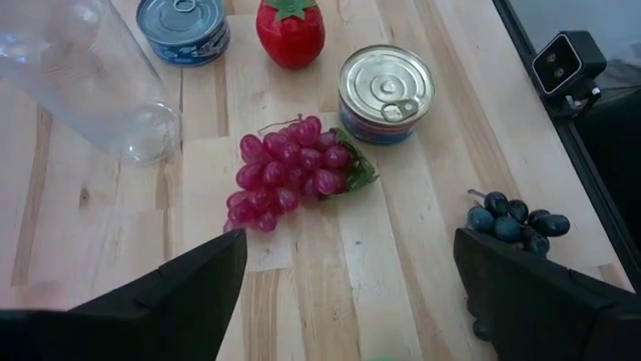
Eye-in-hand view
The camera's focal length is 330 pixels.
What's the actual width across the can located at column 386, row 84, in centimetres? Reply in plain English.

The true width of the can located at column 386, row 84 is 8.3 centimetres.

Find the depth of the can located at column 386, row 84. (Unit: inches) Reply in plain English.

The distance between the lens and the can located at column 386, row 84 is 11.2 inches.

